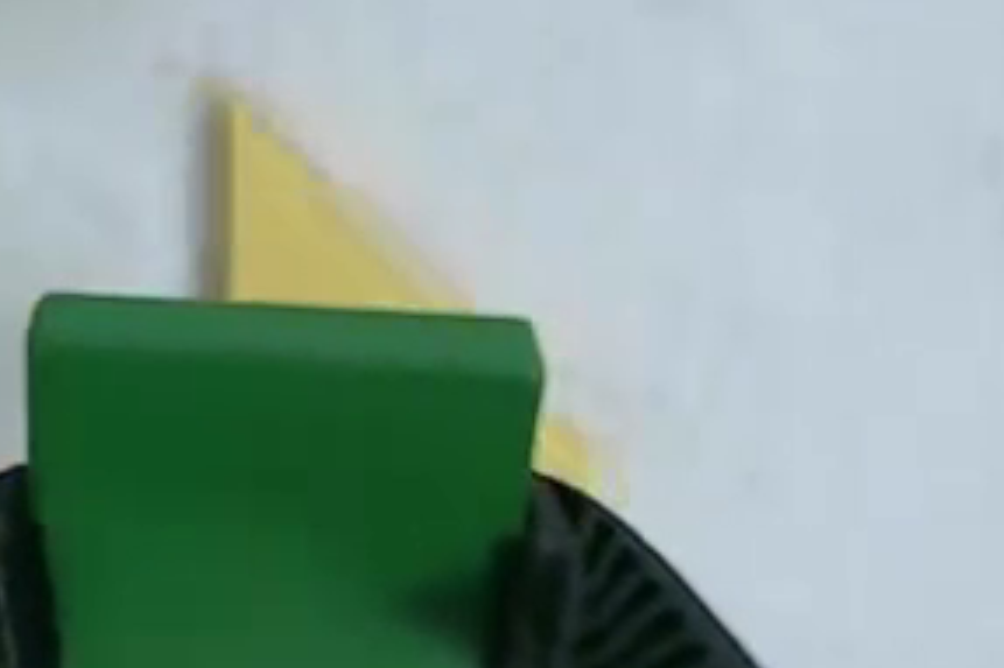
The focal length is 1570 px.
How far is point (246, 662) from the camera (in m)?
0.131
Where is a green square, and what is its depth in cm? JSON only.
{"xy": [278, 491], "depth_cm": 12.2}
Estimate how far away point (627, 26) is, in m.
0.180
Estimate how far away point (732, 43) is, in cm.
18.0
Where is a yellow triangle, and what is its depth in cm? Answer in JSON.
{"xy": [302, 246], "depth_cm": 19.1}
